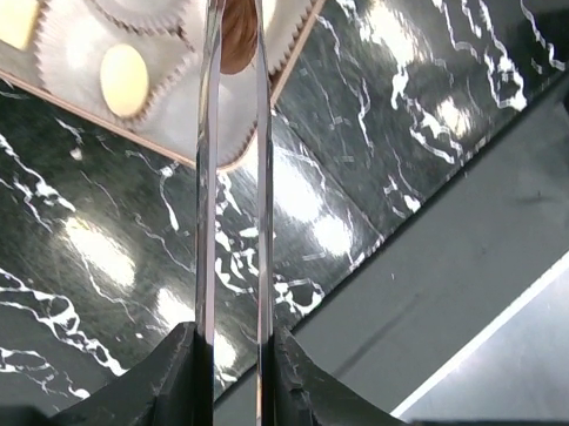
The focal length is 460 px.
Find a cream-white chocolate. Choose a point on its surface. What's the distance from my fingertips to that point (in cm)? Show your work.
Where the fingertips would meet: pixel (235, 332), depth ≈ 14.9 cm
Cream-white chocolate: pixel (124, 74), depth ≈ 26.4 cm
Forward = object depth - fingertip depth = 26.4 - 14.9 = 11.5 cm
Right of the fingertips ≈ -6.6 cm
Down from the fingertips ≈ -13.4 cm
Straight-line distance = √(forward² + right² + down²) = √(11.5² + (-6.6)² + (-13.4)²) = 18.9 cm
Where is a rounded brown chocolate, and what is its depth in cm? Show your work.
Location: (241, 19)
Edges: (222, 30), (256, 31)
Apparent size = √((256 - 222)² + (31 - 30)²) = 34 px
Physical size ≈ 1.2 cm
Depth = focal length × physical size / apparent size = 460 × 1.2 / 34 = 16.2 cm
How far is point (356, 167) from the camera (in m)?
0.324
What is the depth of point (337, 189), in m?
0.327
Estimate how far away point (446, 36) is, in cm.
30.7
